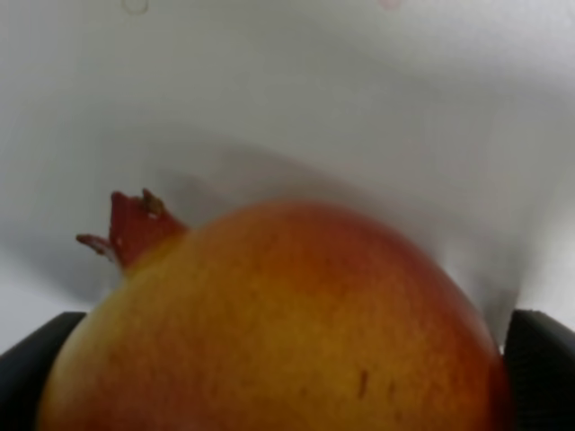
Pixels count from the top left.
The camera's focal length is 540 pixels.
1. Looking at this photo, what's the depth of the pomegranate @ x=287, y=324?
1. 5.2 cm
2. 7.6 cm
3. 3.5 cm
2
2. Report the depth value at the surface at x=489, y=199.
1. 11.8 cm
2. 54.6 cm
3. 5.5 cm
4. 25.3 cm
1
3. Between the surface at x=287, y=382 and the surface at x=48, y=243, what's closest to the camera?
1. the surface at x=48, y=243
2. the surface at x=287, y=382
2
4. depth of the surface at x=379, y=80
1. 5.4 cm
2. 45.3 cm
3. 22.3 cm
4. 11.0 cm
4
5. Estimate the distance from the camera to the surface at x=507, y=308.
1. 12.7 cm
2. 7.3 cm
1
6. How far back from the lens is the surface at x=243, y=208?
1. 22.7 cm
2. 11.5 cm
2
